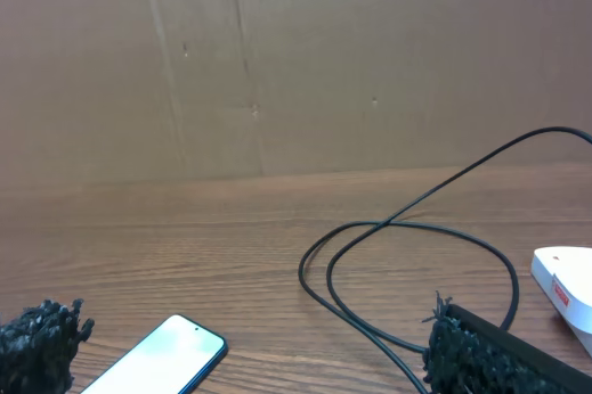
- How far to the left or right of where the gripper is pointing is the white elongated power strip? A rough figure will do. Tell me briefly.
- Maybe 25 centimetres right.
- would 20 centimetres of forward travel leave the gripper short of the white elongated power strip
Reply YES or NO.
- NO
